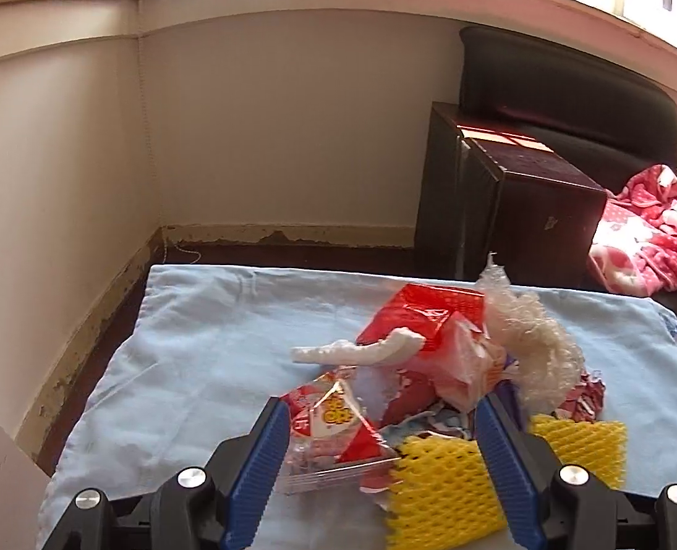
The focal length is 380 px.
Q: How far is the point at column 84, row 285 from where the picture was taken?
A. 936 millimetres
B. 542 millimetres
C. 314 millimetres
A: A.
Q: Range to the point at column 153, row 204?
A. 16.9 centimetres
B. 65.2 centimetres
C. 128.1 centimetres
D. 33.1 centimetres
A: C.
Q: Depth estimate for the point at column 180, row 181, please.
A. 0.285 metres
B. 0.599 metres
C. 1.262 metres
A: C.
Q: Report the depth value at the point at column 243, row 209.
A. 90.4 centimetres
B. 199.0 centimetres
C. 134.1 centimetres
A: C.
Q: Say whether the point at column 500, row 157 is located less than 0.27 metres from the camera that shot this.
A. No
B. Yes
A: A.
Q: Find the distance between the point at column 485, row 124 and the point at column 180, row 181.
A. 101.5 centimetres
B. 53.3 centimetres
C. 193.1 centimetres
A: A.
